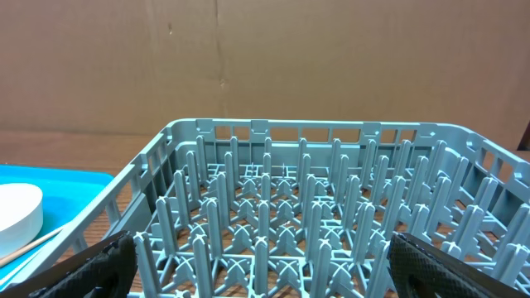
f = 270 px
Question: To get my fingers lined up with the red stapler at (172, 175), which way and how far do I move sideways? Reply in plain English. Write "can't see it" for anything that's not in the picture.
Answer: can't see it

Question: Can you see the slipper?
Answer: no

Question: Straight-line distance, gripper fingertips to the rack at (315, 216)? Reply in plain English. Write "can't see it" for anything that's not in the picture.
Answer: It measures 7.3 inches.

